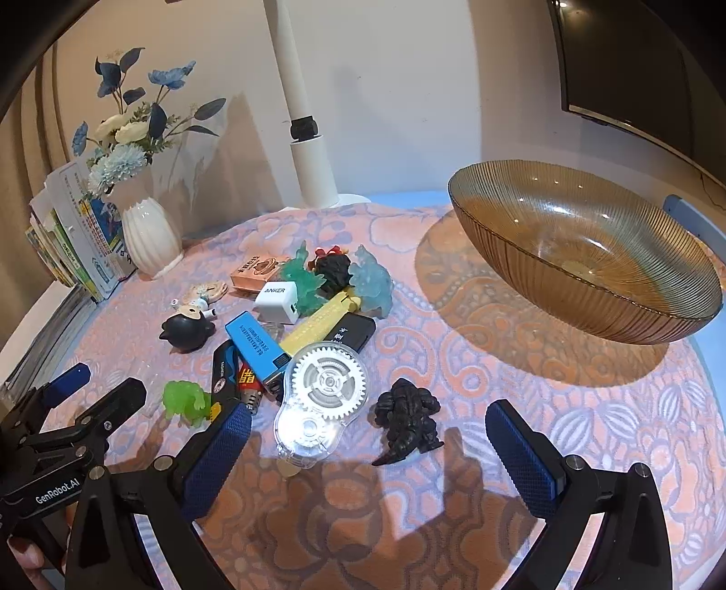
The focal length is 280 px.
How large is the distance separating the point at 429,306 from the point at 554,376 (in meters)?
0.104

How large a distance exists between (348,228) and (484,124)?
277 millimetres

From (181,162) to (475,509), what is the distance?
2.065 feet

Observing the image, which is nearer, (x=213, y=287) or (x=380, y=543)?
(x=380, y=543)

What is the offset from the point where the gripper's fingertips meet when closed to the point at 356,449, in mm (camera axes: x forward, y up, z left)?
(8, -31, 6)

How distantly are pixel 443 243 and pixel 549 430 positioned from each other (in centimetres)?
19.9

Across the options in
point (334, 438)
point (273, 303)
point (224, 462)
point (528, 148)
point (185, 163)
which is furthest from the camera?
point (185, 163)

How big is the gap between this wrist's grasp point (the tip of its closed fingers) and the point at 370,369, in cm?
4.5

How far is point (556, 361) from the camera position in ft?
0.488

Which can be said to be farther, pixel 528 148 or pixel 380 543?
pixel 528 148

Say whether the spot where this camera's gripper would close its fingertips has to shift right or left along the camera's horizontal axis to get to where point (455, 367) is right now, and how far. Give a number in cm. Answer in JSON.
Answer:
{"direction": "right", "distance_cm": 5.4}

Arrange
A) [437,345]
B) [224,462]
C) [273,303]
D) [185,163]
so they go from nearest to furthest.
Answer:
[224,462] → [437,345] → [273,303] → [185,163]

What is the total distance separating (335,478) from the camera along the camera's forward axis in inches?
4.98

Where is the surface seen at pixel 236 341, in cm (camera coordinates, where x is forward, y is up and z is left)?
(18.2, -1.4, 9.1)

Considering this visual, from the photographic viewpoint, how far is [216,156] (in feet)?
1.251

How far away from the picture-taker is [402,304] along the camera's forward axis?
0.211m

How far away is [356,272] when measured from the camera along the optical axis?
202 mm

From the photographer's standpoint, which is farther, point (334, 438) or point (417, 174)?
point (417, 174)

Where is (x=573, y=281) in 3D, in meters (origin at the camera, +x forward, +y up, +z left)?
(0.102, 0.018, -0.095)

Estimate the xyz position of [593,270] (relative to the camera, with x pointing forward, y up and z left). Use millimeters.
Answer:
(203, 50, -222)

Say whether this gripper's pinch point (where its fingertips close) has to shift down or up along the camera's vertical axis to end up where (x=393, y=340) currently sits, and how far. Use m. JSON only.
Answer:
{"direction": "up", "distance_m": 0.024}

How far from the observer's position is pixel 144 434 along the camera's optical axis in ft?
0.502

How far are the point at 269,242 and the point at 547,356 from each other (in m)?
0.294

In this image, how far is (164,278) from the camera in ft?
1.047

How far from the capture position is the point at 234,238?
1.089ft

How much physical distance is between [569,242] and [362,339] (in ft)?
0.819

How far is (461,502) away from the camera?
0.351 feet
